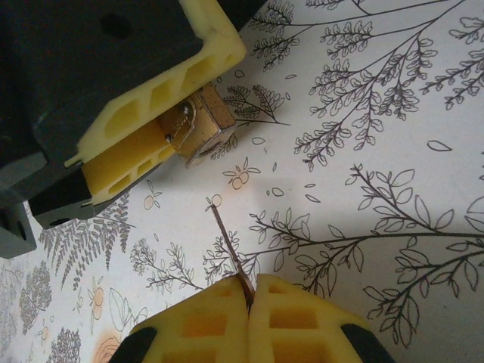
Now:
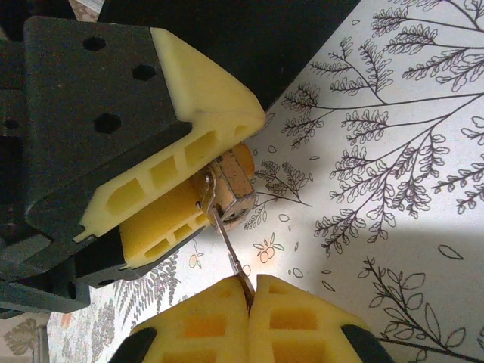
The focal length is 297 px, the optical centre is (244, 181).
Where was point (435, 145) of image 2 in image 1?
[422, 49]
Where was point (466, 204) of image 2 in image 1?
[454, 100]
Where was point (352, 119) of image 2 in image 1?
[332, 33]
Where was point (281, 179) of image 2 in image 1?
[253, 103]
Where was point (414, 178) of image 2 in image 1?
[402, 83]
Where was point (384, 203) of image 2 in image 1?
[370, 110]
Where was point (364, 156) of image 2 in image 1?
[347, 68]
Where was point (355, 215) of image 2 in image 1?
[339, 127]
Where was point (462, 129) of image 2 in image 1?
[450, 31]
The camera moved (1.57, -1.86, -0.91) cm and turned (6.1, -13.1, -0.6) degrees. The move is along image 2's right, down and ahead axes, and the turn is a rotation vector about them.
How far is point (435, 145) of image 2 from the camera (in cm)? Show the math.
In image 1: (422, 49)
Lens distortion: small
Corrected for the turn = (422, 49) rotated by (-6.1, 13.1, 0.6) degrees = (521, 67)
Parallax in x = 521 - 435 = 86 px
Pixels from centre = 521 - 244 = 277 px
Depth = (focal length * move right - pixels from centre * move ahead) / parallax = (297 * 1.57 - 277 * (-0.91)) / 86 = (466.29 - (-252.07)) / 86 = 718.36 / 86 = 8.4 cm
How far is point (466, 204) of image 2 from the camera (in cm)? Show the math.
In image 1: (454, 100)
Lens distortion: small
Corrected for the turn = (454, 100) rotated by (-6.1, 13.1, 0.6) degrees = (571, 122)
Parallax in x = 571 - 466 = 105 px
Pixels from centre = 571 - 244 = 327 px
Depth = (focal length * move right - pixels from centre * move ahead) / parallax = (297 * 1.57 - 327 * (-0.91)) / 105 = (466.29 - (-297.57)) / 105 = 763.86 / 105 = 7.3 cm
